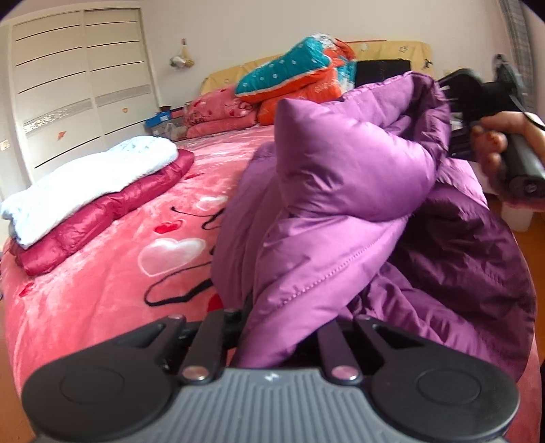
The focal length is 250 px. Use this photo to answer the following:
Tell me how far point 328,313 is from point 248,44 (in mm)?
2237

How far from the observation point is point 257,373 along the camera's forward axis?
0.061 meters

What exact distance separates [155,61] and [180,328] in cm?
304.5

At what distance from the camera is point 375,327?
8.4 cm

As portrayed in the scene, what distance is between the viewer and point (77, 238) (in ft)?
1.152

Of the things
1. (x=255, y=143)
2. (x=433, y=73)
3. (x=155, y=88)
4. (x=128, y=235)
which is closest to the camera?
(x=128, y=235)

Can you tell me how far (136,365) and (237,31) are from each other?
7.701ft

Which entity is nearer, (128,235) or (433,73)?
(128,235)

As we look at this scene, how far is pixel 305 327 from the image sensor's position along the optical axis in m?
0.085

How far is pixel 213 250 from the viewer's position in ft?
0.961

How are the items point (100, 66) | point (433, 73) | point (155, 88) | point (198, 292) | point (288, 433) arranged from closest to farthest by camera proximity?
point (288, 433) < point (198, 292) < point (433, 73) < point (100, 66) < point (155, 88)

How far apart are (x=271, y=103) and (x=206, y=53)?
119.7cm

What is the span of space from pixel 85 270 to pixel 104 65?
2614 millimetres

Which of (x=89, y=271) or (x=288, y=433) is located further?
(x=89, y=271)

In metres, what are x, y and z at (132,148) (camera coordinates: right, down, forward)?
(-0.320, -0.212, 0.498)

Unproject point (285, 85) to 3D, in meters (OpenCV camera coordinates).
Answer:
(0.076, -0.808, 1.159)

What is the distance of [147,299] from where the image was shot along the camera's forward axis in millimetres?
229

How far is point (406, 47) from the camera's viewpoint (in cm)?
108.5

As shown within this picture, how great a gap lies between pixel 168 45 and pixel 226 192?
8.433ft

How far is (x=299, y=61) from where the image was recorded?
1008 mm

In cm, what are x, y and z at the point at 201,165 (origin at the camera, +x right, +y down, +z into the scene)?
(-20.8, -22.3, 72.2)

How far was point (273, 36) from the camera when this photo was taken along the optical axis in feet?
4.927

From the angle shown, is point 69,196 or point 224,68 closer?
point 69,196
